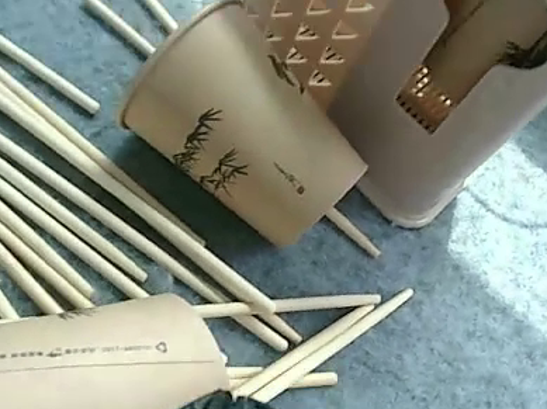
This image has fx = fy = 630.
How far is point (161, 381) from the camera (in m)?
0.182
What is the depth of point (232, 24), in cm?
24.1
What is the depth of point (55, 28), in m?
0.299
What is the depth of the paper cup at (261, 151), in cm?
23.2
